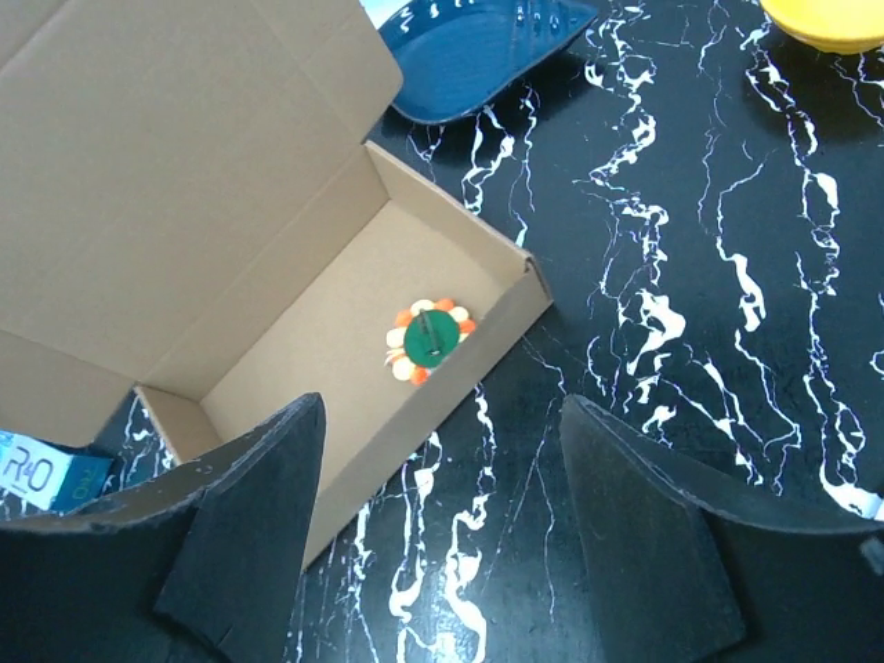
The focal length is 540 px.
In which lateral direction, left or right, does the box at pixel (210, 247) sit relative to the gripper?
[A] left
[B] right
A
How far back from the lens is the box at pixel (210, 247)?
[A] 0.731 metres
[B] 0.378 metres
B
